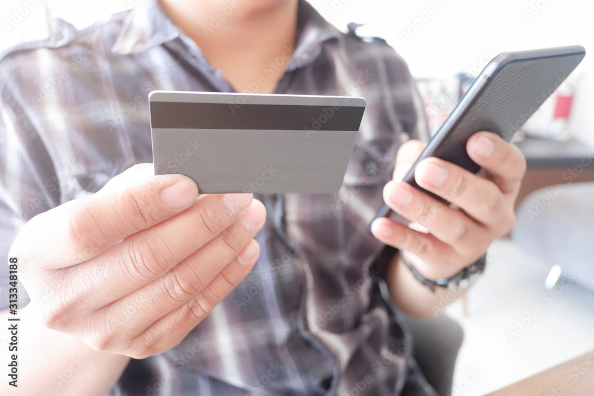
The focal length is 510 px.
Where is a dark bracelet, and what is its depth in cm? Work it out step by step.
Position in the image: (453, 280)
Edge pixels: (414, 276), (484, 271)
Span in pixels = sqrt((484 - 414)^2 + (276 - 271)^2) = 70 px
Physical span: about 4.7 cm
Distance from the camera = focal length * physical span / span in pixels = 510 * 4.7 / 70 = 34.2 cm
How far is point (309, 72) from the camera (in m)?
0.361
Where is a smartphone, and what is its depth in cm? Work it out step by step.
Position in the image: (498, 104)
Edge pixels: (375, 216), (577, 45)
Span in pixels = sqrt((577 - 375)^2 + (216 - 45)^2) = 265 px
Physical span: about 13.3 cm
Distance from the camera = focal length * physical span / span in pixels = 510 * 13.3 / 265 = 25.6 cm
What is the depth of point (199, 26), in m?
0.348
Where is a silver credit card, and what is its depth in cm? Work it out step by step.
Position in the image: (254, 141)
Edge pixels: (152, 135), (354, 144)
Span in pixels = sqrt((354 - 152)^2 + (144 - 135)^2) = 202 px
Physical span: about 8.7 cm
Distance from the camera = focal length * physical span / span in pixels = 510 * 8.7 / 202 = 22.0 cm
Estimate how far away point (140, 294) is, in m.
0.244
